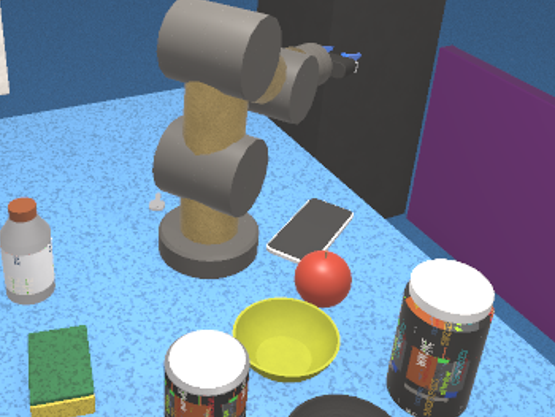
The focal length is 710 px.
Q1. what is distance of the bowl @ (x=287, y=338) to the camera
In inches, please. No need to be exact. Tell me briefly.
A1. The camera is 32 in from the bowl @ (x=287, y=338).

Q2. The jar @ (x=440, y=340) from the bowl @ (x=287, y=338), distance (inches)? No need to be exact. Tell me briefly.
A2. Just about 8 in.

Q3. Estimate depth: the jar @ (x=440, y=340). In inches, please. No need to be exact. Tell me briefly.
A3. About 27 in.

